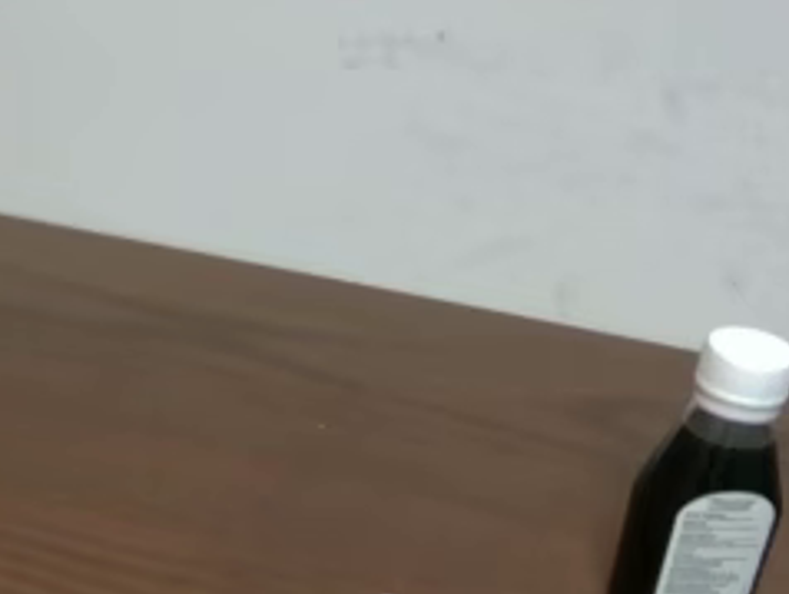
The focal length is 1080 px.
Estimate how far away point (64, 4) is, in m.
0.604
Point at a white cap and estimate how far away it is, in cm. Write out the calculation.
Position in the image: (747, 360)
Edges: (733, 420), (756, 330)
Apparent size = √((756 - 733)² + (420 - 330)²) = 93 px
True size ≈ 3.0 cm
Depth = focal length × true size / apparent size = 1080 × 3.0 / 93 = 34.8 cm
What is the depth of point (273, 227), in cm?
63.7
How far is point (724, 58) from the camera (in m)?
0.530
